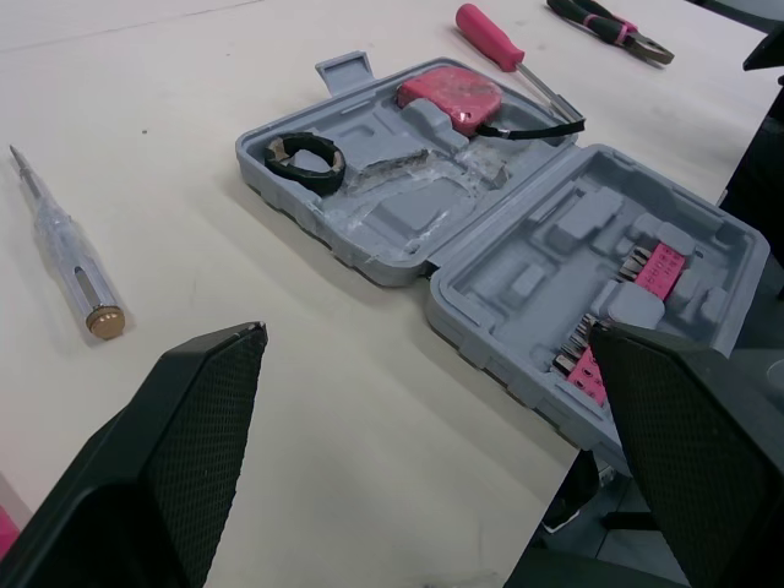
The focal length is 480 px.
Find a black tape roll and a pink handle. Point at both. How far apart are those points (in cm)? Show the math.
Black tape roll: at (325, 183), depth ≈ 24.9 cm
Pink handle: at (478, 27), depth ≈ 43.4 cm
Offset in the image plane ≈ 21.9 cm
Depth offset = 43.4 - 24.9 = 18.5 cm
Total distance = √(offset in the image plane² + depth offset²) = √(21.9² + 18.5²) = 28.7 cm
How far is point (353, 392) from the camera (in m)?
0.189
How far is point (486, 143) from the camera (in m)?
0.315
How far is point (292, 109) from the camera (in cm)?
32.0
